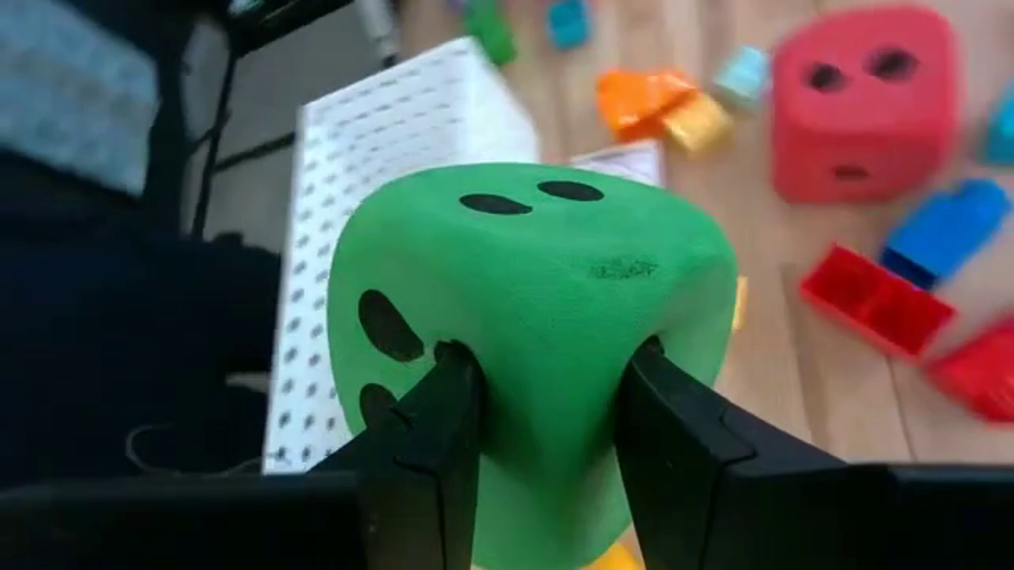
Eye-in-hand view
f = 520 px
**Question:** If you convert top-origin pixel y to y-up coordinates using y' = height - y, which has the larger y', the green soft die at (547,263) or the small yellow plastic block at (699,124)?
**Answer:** the small yellow plastic block

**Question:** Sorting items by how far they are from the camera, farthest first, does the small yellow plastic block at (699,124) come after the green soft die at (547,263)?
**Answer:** no

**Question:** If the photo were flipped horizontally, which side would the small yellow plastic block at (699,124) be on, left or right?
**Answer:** left

